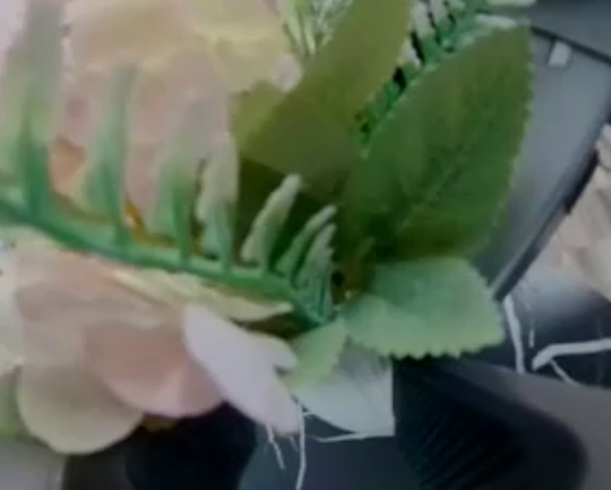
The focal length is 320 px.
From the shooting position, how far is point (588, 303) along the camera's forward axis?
25.4 cm

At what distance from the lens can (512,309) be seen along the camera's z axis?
0.28 metres

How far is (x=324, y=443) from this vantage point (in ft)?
0.83

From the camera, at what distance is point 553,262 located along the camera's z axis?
889 mm

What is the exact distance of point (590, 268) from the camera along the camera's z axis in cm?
81.1

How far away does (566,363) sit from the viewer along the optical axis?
0.761 ft

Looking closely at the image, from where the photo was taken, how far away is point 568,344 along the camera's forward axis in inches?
9.46
